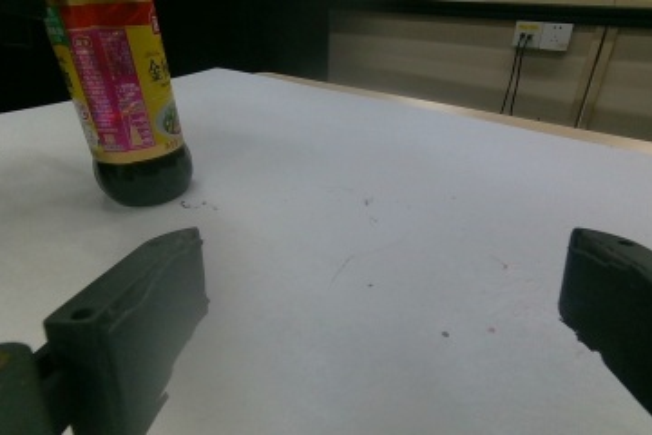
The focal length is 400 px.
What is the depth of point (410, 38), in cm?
155.8
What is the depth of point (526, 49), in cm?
135.0
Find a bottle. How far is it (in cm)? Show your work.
Pixel: (131, 109)
Edges: (76, 108), (171, 86)
Size in pixels = sqrt((171 - 76)^2 + (108 - 86)^2) = 98 px
True size: about 5.9 cm
Depth = focal length * true size / size in pixels = 400 * 5.9 / 98 = 24.1 cm
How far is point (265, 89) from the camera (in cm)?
55.5
